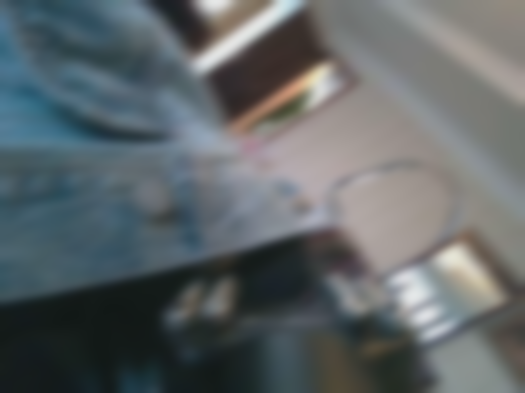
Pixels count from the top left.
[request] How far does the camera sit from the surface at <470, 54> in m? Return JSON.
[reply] {"value_m": 2.61}
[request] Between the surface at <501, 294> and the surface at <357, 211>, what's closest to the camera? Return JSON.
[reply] {"value": "surface at <501, 294>"}
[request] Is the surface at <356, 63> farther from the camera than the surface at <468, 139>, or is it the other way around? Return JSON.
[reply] {"value": "surface at <356, 63>"}
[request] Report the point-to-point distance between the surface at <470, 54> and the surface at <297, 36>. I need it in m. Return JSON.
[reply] {"value_m": 2.34}
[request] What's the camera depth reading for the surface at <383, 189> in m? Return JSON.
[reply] {"value_m": 3.48}
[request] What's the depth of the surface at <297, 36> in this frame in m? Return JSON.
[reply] {"value_m": 4.33}
